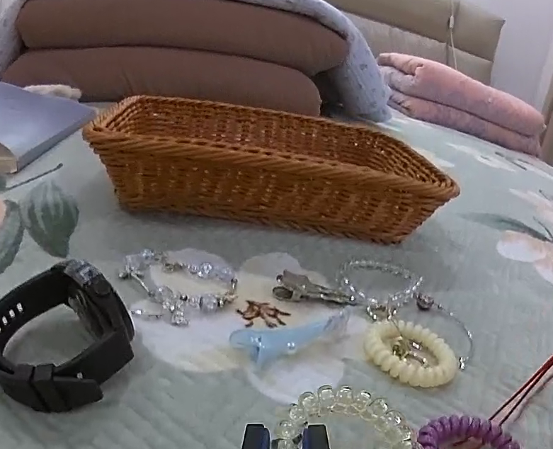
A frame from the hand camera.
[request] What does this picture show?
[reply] It shows a brown woven basket on a bed, with a black watch, beaded jewelry, coiled hair ties and other small accessories laid out nearby, and folded bedding behind.
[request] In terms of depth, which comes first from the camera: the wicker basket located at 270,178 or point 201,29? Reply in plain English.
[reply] The wicker basket located at 270,178 sits closer.
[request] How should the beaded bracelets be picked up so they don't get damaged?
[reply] Lift them gently without pulling, so the strings and beads aren't strained.
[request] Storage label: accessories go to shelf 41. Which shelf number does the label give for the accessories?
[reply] Shelf 41
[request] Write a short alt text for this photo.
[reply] A woven basket on a floral bedspread with a watch, bracelets, hair ties and a blue clip in front of it.
